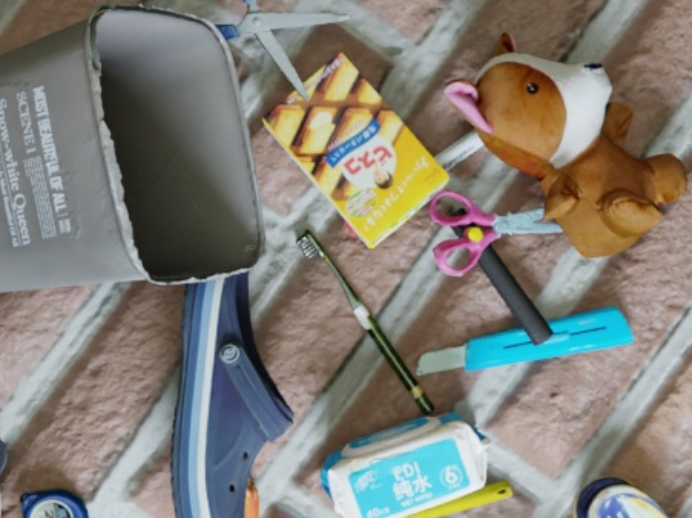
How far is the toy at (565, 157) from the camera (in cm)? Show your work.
Edge pixels: (498, 41), (656, 225)
Actual size parallel to the image plane: about 19.5 cm
Size in pixels = sqrt((656 - 498)^2 + (225 - 41)^2) = 243 px
Focal length: about 1410 px
Depth = focal length * actual size / size in pixels = 1410 * 19.5 / 243 = 113.1 cm
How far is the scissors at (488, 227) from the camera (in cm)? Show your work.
Edge pixels: (435, 223), (556, 223)
Actual size parallel to the image plane: about 10.0 cm
Size in pixels = 556 - 435 = 121 px
Depth = focal length * actual size / size in pixels = 1410 * 10.0 / 121 = 116.5 cm
